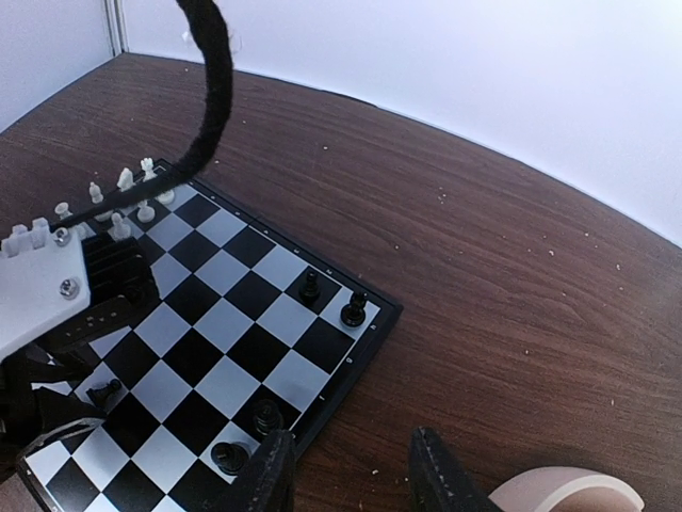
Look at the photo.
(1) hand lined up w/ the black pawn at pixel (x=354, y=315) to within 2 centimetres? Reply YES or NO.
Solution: NO
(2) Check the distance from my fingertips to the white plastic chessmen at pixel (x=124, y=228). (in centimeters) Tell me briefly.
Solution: My estimate: 26.3 centimetres.
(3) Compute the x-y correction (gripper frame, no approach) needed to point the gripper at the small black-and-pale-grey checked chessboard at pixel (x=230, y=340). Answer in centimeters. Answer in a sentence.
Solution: Aligning the claw with the small black-and-pale-grey checked chessboard at pixel (x=230, y=340) in the end effector's frame takes 8.0 centimetres to the left and 5.9 centimetres down.
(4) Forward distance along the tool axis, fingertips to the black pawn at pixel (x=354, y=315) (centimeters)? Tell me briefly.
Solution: 14.7 centimetres forward.
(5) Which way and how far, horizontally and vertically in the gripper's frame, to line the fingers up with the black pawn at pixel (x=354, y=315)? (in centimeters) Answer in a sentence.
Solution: Aligning the claw with the black pawn at pixel (x=354, y=315) in the tool frame takes 0.3 centimetres to the right and 5.1 centimetres down.
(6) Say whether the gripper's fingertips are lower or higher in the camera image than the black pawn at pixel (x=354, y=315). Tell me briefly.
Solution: In the camera image, the gripper's fingertips appear lower than the black pawn at pixel (x=354, y=315).
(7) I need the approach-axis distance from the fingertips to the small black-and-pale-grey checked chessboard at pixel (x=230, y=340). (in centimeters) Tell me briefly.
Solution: Roughly 12.4 centimetres ahead of the tips.
